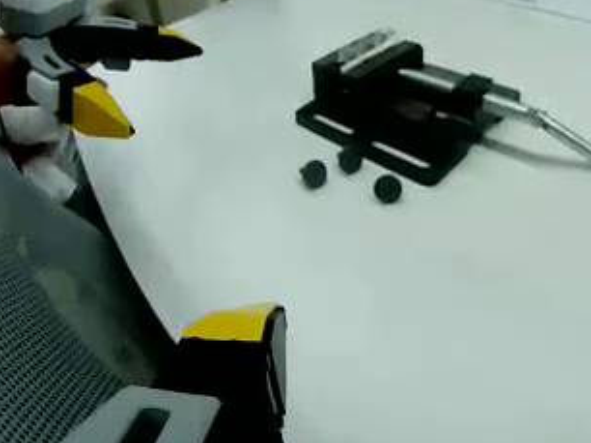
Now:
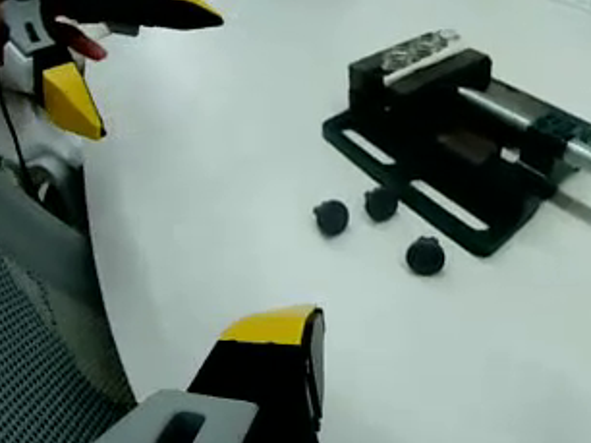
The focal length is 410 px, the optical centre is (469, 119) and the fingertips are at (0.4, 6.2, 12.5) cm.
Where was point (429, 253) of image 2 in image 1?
[390, 186]
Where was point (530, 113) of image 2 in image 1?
[455, 80]
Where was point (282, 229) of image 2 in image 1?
[275, 188]
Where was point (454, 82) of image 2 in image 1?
[395, 66]
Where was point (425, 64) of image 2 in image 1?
[372, 55]
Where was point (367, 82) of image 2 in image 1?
[328, 73]
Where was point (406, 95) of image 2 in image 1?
[359, 79]
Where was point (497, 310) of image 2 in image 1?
[444, 220]
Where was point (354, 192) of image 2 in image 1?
[328, 154]
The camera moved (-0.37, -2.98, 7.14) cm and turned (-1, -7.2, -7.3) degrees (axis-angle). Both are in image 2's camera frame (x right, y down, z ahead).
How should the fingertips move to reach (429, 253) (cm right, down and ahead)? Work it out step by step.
In image 1: (390, 186)
Lens distortion: small
Without the rotation = (390, 186) rotated by (1, 7.2, 7.3) degrees = (435, 170)
Parallax in y = 170 - 253 = -83 px
Pixels from centre = 170 - 119 = 51 px
Depth = (focal length * move down - pixels from centre * move ahead) / parallax = (410 * (-2.98) - 51 * 7.14) / (-83) = (-1221.8 - 364.14) / (-83) = -1585.94 / (-83) = 19.1 cm
Right of the camera ≈ -2.0 cm
Down from the camera ≈ 6.5 cm
Offset = (right, down, depth) - fingertips = (-2.0, 6.5, 19.1) - (0.4, 6.2, 12.5) = (-2.4, 0.3, 6.6) cm
Is that point where the fingertips would close? no
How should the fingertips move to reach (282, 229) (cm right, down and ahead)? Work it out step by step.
In image 1: (275, 188)
Lens distortion: too large to triangulate
Estimated depth ≈ 20.0 cm
Right of the camera ≈ -10.1 cm
Down from the camera ≈ 5.9 cm
Offset = (right, down, depth) - fingertips = (-10.1, 5.9, 20.0) - (0.4, 6.2, 12.5) = (-10.5, -0.3, 7.5) cm
Is that point where the fingertips would close? no
